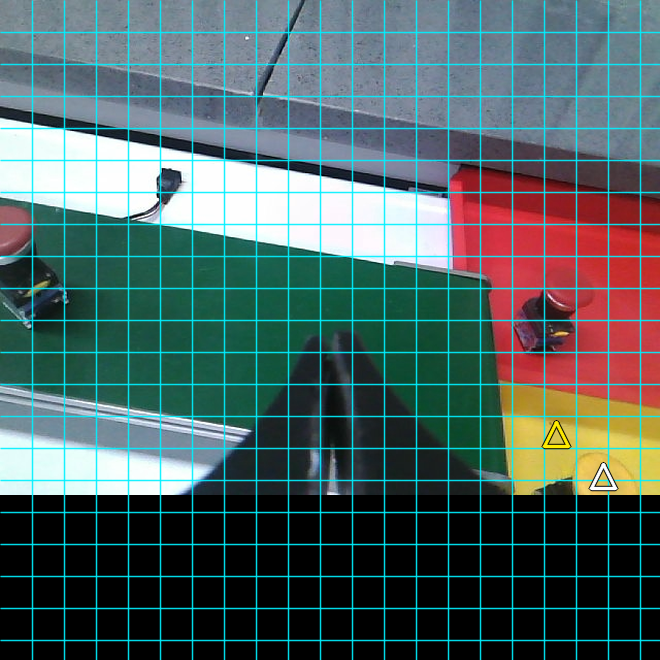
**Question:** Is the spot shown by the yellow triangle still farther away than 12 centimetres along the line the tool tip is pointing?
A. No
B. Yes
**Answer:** B

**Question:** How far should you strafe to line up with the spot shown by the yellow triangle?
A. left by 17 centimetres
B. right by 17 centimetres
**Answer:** B

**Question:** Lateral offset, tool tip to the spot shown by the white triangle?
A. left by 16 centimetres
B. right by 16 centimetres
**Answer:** B

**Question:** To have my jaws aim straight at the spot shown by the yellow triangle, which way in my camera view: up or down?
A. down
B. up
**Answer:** A

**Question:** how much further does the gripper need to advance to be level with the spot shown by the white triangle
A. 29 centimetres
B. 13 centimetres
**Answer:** B

